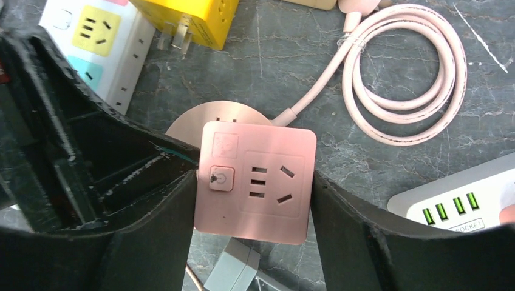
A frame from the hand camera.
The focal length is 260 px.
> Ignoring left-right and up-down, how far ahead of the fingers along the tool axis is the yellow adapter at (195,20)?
approx. 9.5 centimetres
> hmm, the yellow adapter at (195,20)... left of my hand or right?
left
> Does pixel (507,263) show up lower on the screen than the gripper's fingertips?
yes
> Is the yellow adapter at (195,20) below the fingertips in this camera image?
no
